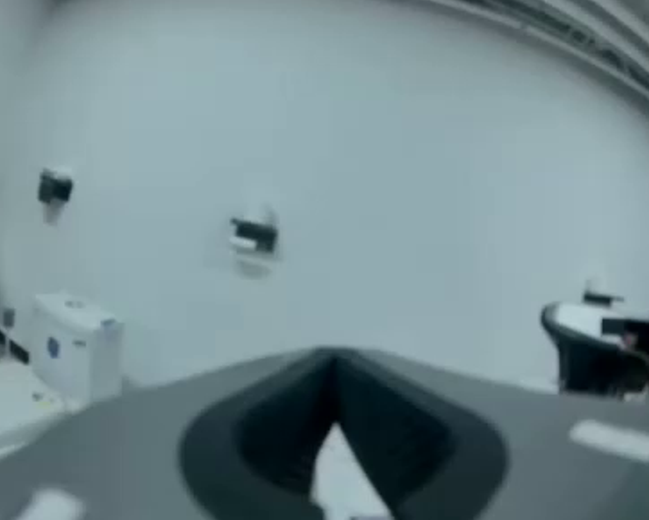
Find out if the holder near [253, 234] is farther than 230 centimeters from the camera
No.
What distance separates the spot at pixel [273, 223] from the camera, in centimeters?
The depth is 106.9 centimeters.
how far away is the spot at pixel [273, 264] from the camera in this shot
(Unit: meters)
It's about 1.073 meters away.
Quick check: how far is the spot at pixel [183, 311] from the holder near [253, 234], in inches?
roughly 17.6 inches
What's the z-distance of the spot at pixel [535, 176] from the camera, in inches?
Estimated at 40.8 inches.
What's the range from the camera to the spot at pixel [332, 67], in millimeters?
It's roughly 1048 millimeters from the lens.
